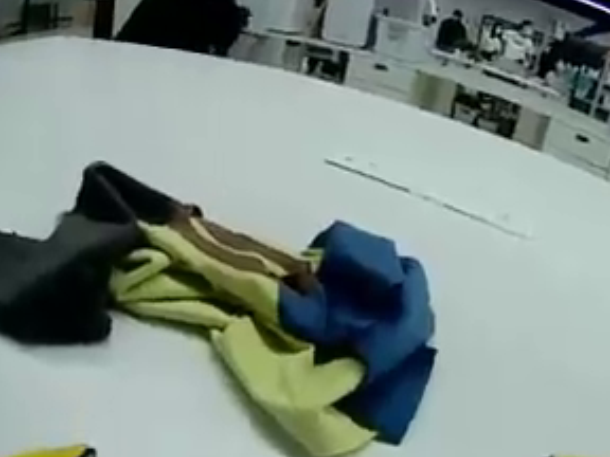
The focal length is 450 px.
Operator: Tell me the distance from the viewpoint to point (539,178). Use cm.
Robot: 78.1cm
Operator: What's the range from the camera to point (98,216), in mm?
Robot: 303mm
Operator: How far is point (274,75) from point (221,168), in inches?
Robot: 29.0in
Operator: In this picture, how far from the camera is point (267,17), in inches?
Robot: 99.0in
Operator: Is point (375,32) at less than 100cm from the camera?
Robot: no
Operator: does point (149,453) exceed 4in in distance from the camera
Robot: yes
